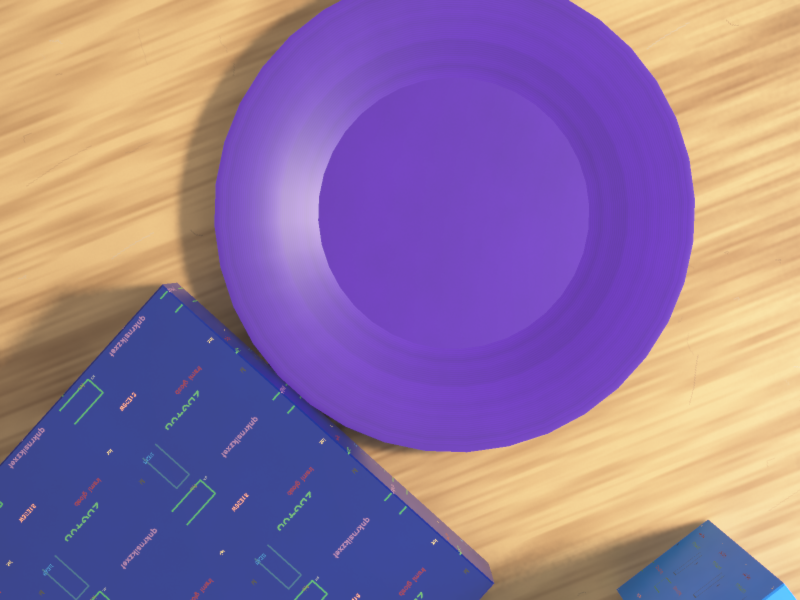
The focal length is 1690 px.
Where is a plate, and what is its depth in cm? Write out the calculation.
Location: (454, 217)
Opposite edges: (215, 226), (693, 226)
Size in the image = 693 − 215 = 478 px
Physical size ≈ 23.4 cm
Distance = focal length × physical size / size in the image = 1690 × 23.4 / 478 = 82.7 cm
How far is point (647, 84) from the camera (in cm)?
82.8
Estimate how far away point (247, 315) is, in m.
0.830
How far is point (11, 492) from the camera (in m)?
0.796
